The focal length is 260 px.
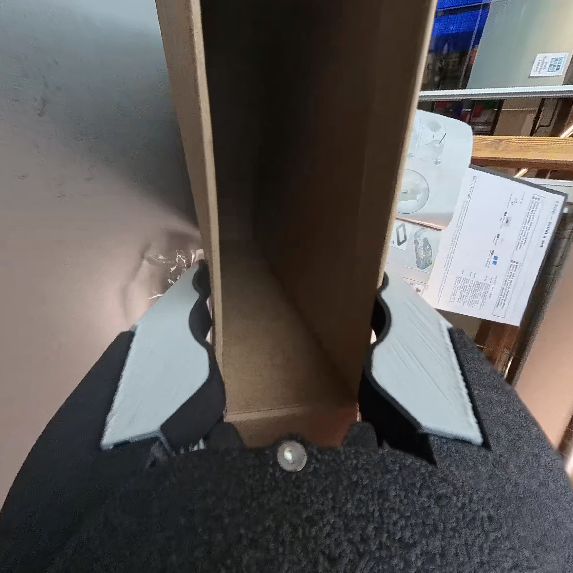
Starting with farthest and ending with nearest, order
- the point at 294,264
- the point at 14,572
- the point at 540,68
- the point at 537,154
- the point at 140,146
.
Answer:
the point at 540,68 → the point at 537,154 → the point at 140,146 → the point at 294,264 → the point at 14,572

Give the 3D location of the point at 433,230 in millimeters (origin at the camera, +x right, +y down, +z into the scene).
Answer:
(290, -110, 510)

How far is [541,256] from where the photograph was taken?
0.541m

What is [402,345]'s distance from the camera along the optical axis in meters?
0.081

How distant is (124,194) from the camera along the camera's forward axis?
0.313 m

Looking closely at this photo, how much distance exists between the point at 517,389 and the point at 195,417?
436.9cm

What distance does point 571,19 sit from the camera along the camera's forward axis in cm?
268.8

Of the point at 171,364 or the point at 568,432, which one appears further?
the point at 568,432

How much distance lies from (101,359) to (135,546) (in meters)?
0.051

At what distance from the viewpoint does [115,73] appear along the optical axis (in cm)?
27.5

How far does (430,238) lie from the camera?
1.672 ft

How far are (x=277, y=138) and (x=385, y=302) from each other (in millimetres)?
188

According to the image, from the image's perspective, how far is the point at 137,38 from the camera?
283 millimetres

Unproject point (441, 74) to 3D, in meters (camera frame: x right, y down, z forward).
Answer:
(2.667, -3.639, 4.433)

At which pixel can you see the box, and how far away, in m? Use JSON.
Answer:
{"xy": [337, 141], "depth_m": 0.136}

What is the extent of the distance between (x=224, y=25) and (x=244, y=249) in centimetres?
19.7

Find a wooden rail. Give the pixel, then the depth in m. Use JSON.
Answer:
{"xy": [537, 155], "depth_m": 1.921}

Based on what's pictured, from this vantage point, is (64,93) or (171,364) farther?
(64,93)

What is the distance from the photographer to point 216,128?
269 millimetres
